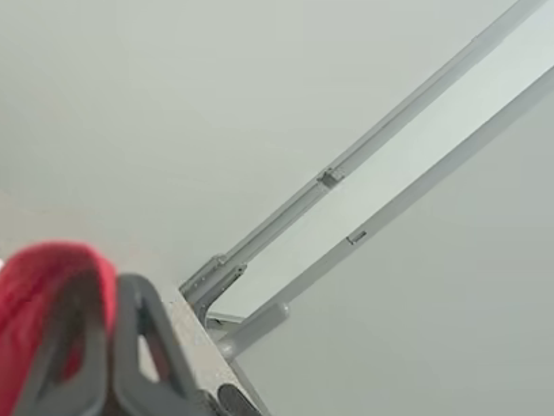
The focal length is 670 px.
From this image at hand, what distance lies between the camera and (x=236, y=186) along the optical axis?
1.201m

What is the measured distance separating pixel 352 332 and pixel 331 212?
22.5 cm

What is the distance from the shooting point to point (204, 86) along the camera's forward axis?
96.5 centimetres

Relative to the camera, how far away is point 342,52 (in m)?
1.085

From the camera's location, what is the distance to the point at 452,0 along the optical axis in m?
1.139

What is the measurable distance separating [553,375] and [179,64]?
718 mm

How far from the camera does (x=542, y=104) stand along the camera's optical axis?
1167 mm

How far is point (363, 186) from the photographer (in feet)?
4.177

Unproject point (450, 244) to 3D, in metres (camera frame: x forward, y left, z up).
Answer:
(1.176, -0.275, -0.062)

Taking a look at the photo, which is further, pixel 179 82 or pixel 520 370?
pixel 520 370

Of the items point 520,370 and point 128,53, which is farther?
point 520,370

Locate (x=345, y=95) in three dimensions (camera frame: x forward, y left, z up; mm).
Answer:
(1171, -107, 184)

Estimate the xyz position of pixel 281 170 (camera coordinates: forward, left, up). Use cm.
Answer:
(123.8, -0.4, 6.6)

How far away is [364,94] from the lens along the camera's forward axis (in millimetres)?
1202

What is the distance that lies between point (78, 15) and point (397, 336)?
2.429 ft

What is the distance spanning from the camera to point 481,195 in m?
1.172

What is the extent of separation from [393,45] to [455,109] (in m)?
0.180

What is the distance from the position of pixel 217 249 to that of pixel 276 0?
550 mm

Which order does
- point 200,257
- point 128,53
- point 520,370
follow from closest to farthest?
point 128,53 → point 520,370 → point 200,257

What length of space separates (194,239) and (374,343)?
364mm

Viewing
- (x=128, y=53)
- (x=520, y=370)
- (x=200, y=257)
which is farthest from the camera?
(x=200, y=257)

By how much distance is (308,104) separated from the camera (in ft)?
3.717
